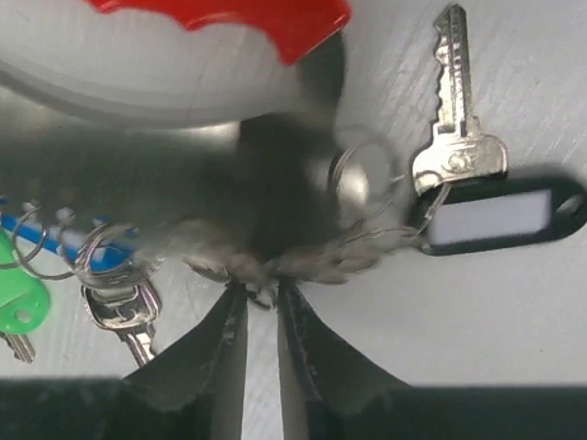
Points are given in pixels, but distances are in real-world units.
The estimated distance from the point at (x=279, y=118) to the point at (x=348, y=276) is 5 cm.
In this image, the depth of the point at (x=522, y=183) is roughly 14 cm.
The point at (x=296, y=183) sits 14 cm from the camera.
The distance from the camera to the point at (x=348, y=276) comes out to 15 cm.
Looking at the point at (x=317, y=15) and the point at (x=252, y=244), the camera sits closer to the point at (x=317, y=15).
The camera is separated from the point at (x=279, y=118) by 13 cm.
